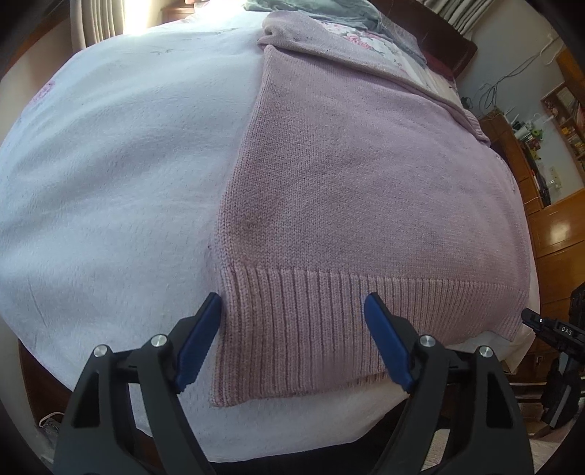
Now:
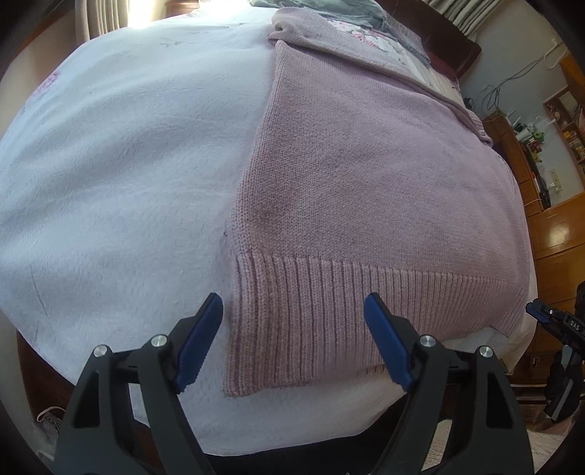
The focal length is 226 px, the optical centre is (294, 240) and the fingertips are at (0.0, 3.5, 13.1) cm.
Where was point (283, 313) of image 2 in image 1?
[267, 326]
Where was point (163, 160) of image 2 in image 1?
[150, 172]
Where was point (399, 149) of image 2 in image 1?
[391, 153]
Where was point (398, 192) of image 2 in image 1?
[390, 197]
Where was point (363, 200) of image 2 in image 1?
[352, 207]
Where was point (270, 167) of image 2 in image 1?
[254, 177]
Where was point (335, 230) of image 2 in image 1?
[322, 240]
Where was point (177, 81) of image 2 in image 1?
[165, 90]
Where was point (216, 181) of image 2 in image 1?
[201, 192]
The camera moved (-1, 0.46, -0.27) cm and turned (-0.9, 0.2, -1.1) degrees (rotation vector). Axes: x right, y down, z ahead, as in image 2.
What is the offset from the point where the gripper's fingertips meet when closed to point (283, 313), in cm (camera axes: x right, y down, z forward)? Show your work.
Match in image 1: (267, 326)
Lens distortion: too large to triangulate
Depth by eye ≈ 12.2 cm
Right of the camera ≈ -0.6 cm
Down from the camera ≈ 4.1 cm
From the fingertips = (right, down, depth) − fingertips = (-0.6, 4.1, 12.2) − (0.0, 3.5, 13.1) = (-0.6, 0.6, -0.9) cm
Would the fingertips close on that exact spot? yes
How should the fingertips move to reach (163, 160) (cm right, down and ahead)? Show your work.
Match in image 1: (150, 172)
Lens distortion: too large to triangulate
Depth by eye ≈ 13.7 cm
Right of the camera ≈ -9.5 cm
Down from the camera ≈ -5.8 cm
From the fingertips = (right, down, depth) − fingertips = (-9.5, -5.8, 13.7) − (0.0, 3.5, 13.1) = (-9.5, -9.3, 0.6) cm
Would the fingertips close on that exact spot? no
